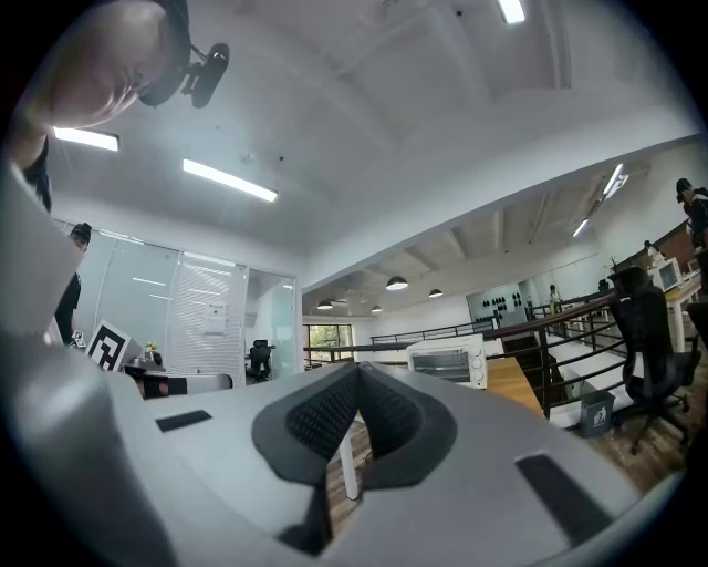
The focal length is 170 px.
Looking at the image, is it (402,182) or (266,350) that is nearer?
(402,182)

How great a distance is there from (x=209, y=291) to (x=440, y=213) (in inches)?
130.51

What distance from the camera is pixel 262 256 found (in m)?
2.934

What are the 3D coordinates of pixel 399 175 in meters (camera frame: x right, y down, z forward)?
(0.600, -1.529, 2.142)

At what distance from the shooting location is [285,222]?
341.6cm

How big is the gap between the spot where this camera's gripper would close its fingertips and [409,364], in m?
0.968

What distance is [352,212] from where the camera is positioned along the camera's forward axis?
2715 millimetres

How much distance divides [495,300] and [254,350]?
838.4 centimetres

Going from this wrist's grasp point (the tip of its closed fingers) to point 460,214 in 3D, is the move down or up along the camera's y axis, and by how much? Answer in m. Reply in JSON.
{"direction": "up", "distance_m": 0.743}

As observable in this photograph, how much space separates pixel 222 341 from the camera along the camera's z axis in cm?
200.3

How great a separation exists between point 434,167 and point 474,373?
2.233m

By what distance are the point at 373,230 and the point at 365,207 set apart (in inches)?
19.63

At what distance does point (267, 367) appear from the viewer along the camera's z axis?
3.306 meters

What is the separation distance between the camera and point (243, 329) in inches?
89.31

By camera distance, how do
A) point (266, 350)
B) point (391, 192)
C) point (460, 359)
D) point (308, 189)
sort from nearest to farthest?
point (460, 359), point (391, 192), point (308, 189), point (266, 350)

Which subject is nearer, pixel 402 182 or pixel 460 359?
pixel 460 359

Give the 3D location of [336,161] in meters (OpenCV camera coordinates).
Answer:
(-0.349, -1.958, 2.368)

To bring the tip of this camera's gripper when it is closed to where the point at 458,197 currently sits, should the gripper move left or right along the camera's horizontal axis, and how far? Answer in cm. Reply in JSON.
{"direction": "right", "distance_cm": 108.3}

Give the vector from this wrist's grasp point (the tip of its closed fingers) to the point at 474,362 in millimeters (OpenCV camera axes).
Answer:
(577, 347, 574)

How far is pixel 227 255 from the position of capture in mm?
2455

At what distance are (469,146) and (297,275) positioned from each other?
3508 millimetres

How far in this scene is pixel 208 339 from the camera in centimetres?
187.0

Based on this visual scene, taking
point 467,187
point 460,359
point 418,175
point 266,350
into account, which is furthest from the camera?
point 266,350

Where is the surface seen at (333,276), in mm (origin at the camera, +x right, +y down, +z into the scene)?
(-424, -89, 2839)

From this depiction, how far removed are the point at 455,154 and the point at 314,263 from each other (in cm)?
290.8

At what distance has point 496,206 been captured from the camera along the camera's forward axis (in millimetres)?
1320

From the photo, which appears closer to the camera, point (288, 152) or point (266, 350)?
point (288, 152)
